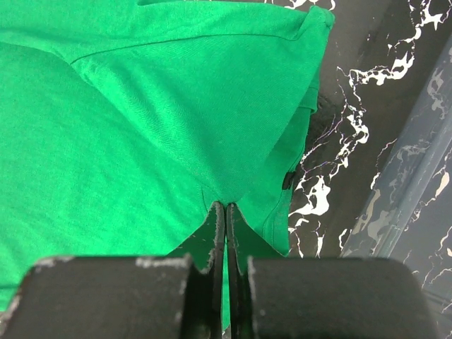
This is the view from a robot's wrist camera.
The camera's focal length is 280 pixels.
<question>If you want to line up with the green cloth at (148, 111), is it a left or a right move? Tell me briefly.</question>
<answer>My answer: left.</answer>
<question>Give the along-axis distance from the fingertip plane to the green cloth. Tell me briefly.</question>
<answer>Estimated 8.1 centimetres.</answer>
